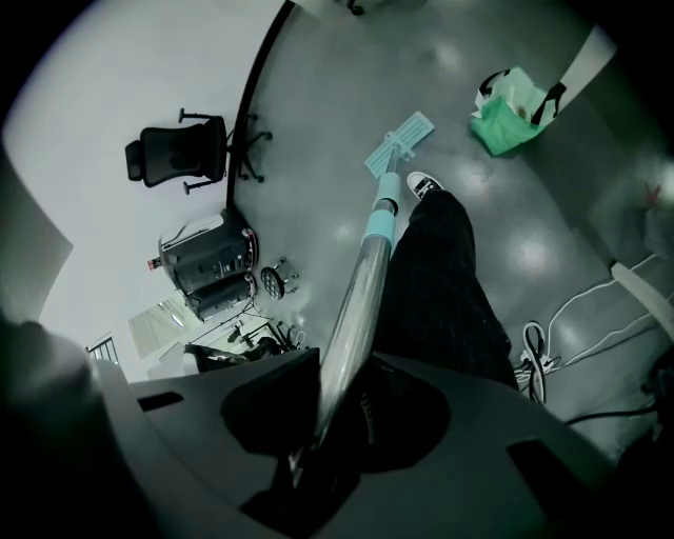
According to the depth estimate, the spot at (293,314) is 6.3 feet from the camera.
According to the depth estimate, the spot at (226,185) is 5.4 feet from the camera.
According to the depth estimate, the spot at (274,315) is 7.8 feet from the camera.
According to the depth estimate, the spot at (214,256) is 4.7 feet from the camera.
